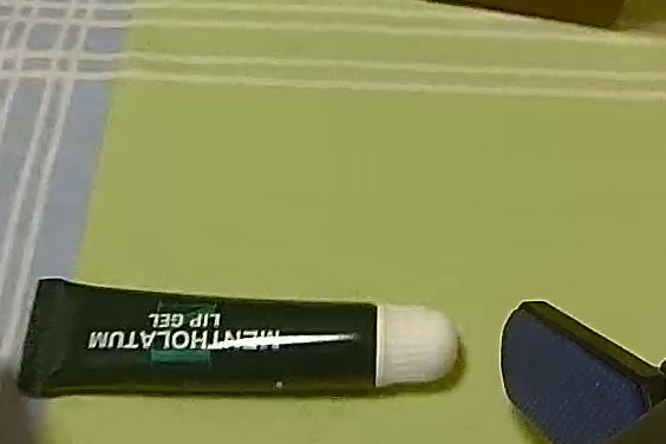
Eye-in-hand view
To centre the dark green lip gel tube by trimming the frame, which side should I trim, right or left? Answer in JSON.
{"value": "right"}
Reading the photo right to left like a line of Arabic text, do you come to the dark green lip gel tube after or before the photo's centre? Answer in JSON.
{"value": "after"}
